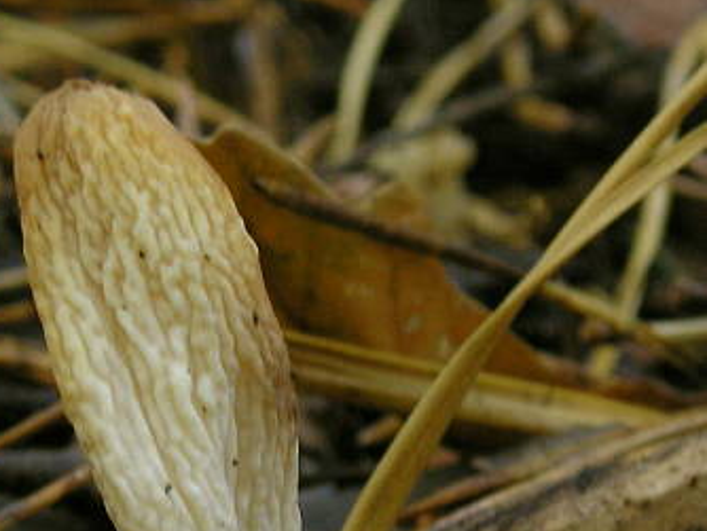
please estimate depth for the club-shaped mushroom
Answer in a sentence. In this image, the depth of the club-shaped mushroom is roughly 12.5 centimeters.
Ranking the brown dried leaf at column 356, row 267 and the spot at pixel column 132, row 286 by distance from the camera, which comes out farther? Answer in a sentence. Ranking the brown dried leaf at column 356, row 267 and the spot at pixel column 132, row 286 by depth, the farther comes out as the brown dried leaf at column 356, row 267.
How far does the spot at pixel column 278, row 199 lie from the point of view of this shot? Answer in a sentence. The z-distance from the camera to the spot at pixel column 278, row 199 is 14.9 centimeters.
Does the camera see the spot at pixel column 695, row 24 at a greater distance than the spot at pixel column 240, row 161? Yes.
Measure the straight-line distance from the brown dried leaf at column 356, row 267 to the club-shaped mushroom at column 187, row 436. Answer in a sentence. Going straight from the brown dried leaf at column 356, row 267 to the club-shaped mushroom at column 187, row 436 covers 3.5 centimeters.
